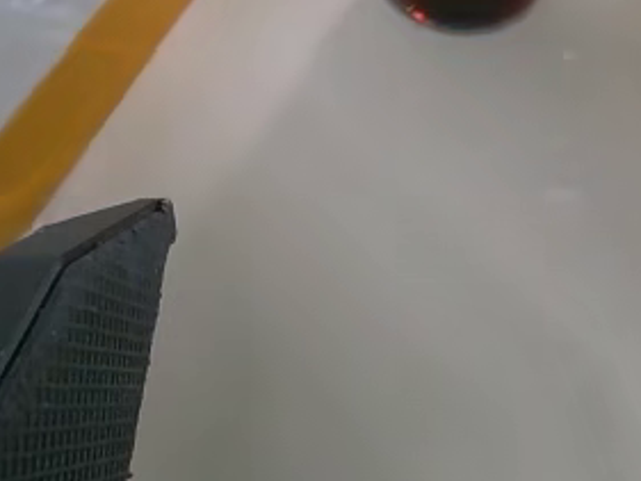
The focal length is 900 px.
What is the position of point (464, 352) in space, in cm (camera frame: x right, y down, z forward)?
(3.5, 2.7, 21.7)

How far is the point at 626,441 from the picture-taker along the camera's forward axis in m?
0.204

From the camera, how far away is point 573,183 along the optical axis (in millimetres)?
246

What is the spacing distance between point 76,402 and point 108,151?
191 millimetres

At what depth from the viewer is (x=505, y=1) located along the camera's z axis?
10.87 inches

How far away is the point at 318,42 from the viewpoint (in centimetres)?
28.0

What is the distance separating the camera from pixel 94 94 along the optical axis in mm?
258

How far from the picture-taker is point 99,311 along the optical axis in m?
0.083

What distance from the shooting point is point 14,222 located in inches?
9.57

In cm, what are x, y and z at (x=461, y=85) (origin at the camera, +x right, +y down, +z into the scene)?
(4.3, -4.7, 26.8)

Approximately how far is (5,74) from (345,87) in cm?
9.6

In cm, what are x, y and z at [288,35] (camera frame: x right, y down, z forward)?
(-1.0, -6.5, 28.2)

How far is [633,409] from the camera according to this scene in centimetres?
20.7

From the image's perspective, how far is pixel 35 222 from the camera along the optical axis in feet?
0.819
